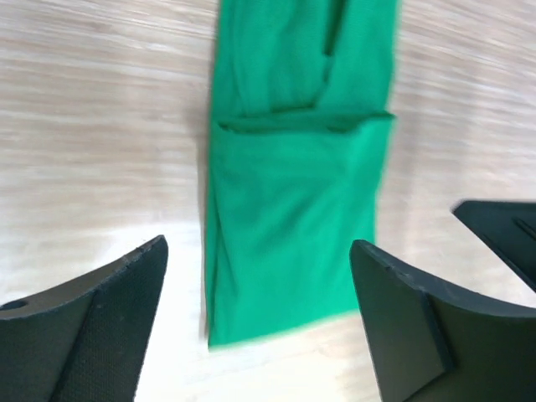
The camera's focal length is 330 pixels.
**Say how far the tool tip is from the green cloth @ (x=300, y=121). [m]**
It measures 0.143 meters.

